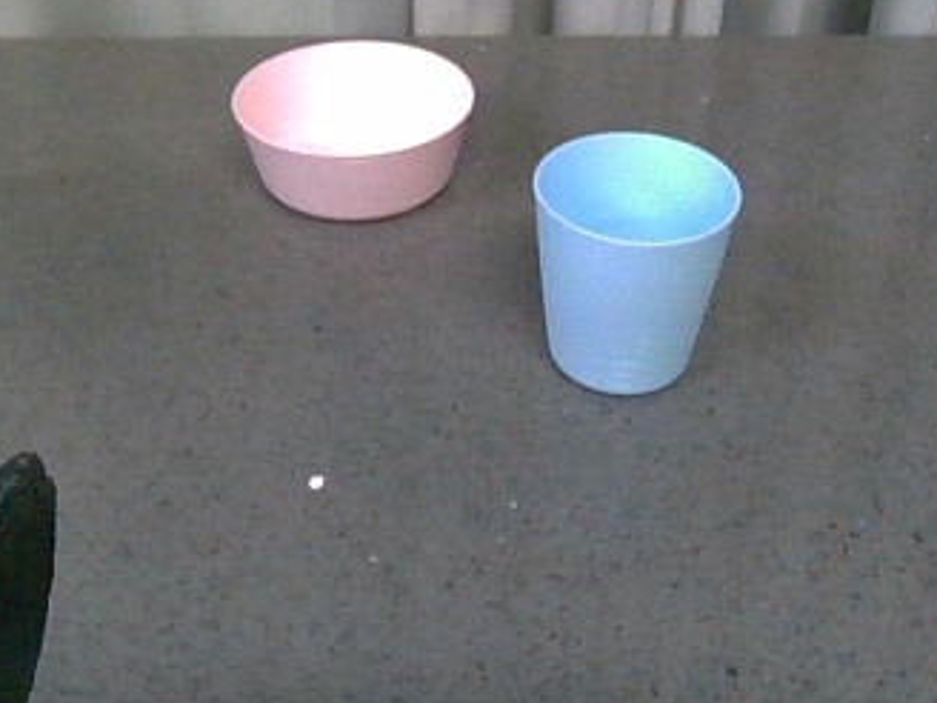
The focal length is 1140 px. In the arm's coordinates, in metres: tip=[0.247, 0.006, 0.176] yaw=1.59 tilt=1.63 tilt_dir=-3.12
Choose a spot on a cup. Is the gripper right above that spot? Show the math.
Cup: at (638, 210)
Spot straight below the gripper: below the image
Gap right in the image ≈ 0.075 m
Gap up in the image ≈ 0.347 m
Image right, in the arm's axes = (cos(yaw), sin(yaw)) = (cos(1.59), sin(1.59)) = (-0.019, 1.000)
Image up, in the arm's axes = (-sin(yaw), cos(yaw)) = (-1.000, -0.019)
Move = gap right × image right + gap up × image up = 0.075 × (-0.019, 1.000) + 0.347 × (-1.000, -0.019) = (-0.348, 0.068) m
Target = tip + move = (0.247, 0.006) + (-0.348, 0.068) = (-0.101, 0.074) m
Length of the move = √((-0.348)² + 0.068²) = 0.355 m
Lined up (within 0.02 m)? 0.355 ≥ 0.02, so no
